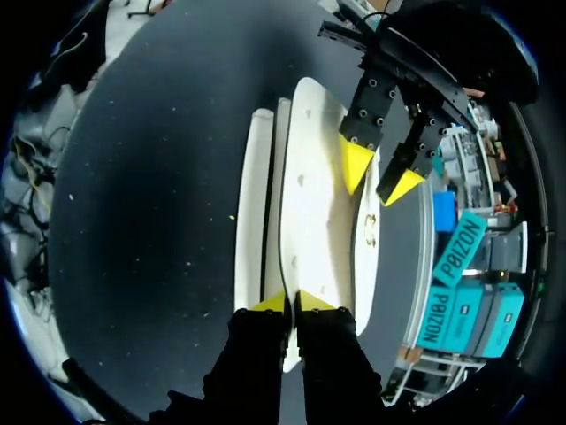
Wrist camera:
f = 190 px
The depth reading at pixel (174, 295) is 103 millimeters.
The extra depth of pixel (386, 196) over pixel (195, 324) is 24 millimeters.
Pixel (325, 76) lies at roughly 216 millimeters from the camera.
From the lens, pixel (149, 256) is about 95 millimeters away.
